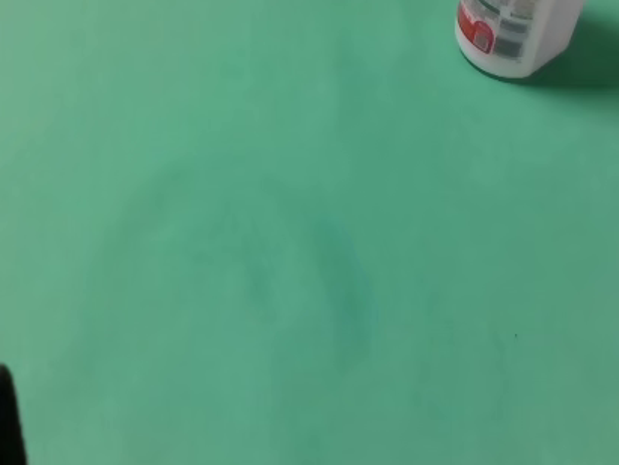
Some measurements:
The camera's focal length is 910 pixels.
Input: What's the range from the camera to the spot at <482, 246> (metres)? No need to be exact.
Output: It's 0.40 m away.
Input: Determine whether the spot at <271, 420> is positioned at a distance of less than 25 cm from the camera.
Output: no
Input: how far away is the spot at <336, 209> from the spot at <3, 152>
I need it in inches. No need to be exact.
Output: Around 6 in.
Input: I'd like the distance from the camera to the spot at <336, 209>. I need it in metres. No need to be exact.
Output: 0.41 m or so.
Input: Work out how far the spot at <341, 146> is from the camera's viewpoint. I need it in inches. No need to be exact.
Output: I'd say 17 in.
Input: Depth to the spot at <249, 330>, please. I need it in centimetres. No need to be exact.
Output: The spot at <249, 330> sits about 38 cm away.
